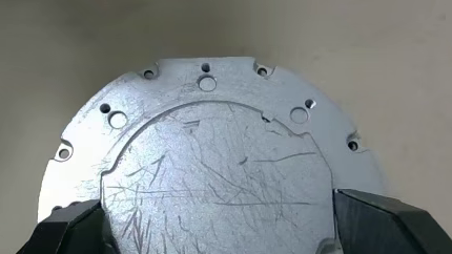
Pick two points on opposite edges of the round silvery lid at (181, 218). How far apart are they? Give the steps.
Actual size ≈ 7.3 cm
Edges: (41, 193), (337, 246)
Apparent size = √((337 - 41)² + (246 - 193)²) = 301 px
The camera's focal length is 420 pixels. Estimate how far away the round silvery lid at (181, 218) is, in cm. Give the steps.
Depth = focal length × actual size / apparent size = 420 × 7.3 / 301 = 10.2 cm
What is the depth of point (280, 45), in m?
0.158
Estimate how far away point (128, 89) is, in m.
0.112
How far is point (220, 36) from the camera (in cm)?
15.8
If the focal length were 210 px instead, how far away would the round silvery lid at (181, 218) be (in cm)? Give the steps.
Depth = focal length × actual size / apparent size = 210 × 7.3 / 301 = 5.1 cm
